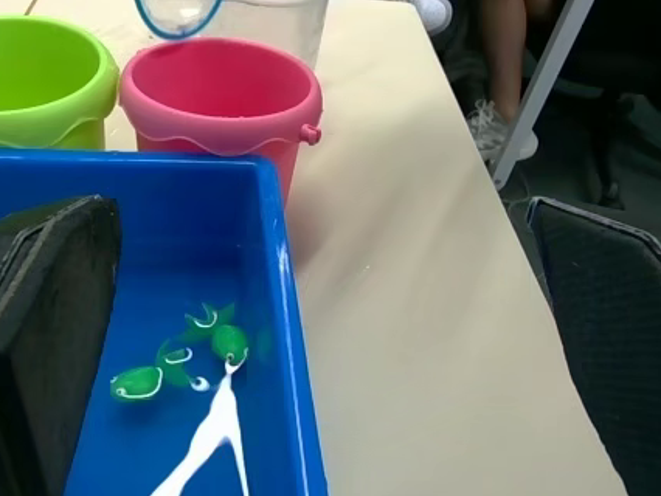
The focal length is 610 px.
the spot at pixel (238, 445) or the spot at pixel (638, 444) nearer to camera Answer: The spot at pixel (638, 444).
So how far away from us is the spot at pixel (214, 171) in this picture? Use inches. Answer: 11.6 inches.
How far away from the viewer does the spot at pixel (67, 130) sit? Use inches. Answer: 11.7 inches.
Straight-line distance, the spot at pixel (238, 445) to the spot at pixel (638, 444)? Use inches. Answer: 7.9 inches.
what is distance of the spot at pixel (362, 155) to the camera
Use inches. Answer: 18.1 inches.
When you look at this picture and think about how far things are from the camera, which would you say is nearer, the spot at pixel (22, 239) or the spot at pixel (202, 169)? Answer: The spot at pixel (22, 239).
